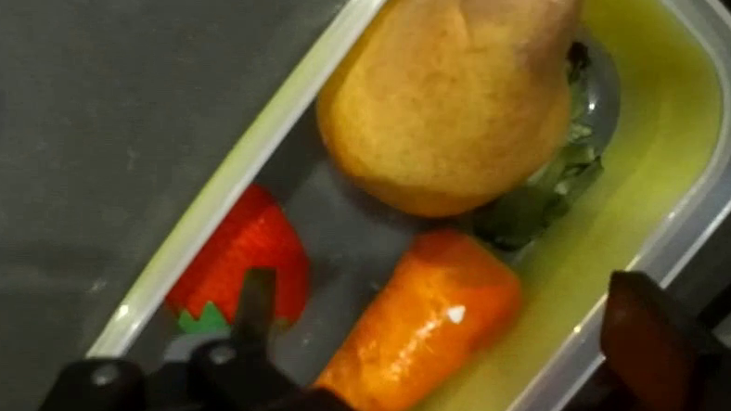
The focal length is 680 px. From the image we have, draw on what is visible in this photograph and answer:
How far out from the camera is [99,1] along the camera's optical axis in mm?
207

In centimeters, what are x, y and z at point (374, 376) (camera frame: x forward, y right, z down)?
(21.2, 0.3, 5.4)

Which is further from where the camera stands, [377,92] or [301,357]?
[301,357]

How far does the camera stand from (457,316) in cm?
20.9

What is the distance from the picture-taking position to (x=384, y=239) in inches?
9.57

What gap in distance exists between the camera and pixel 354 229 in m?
0.24

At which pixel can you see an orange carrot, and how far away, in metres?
[427,311], 0.209 metres

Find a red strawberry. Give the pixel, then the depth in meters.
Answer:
[256,248], 0.213 meters

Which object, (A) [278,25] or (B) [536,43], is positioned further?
(A) [278,25]

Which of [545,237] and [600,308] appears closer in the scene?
[600,308]

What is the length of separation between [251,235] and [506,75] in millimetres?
98

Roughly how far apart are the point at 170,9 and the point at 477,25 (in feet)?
0.36

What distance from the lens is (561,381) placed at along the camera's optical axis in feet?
0.67

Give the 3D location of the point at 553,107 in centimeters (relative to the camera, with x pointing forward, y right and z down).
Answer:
(17.2, 4.6, -2.4)

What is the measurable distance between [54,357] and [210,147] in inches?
3.62

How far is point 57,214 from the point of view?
218 millimetres

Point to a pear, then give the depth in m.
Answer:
(459,88), 0.160 m

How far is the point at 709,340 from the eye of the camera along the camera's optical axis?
0.13m

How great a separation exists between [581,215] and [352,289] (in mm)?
82

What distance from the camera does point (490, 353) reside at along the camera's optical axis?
0.22 meters
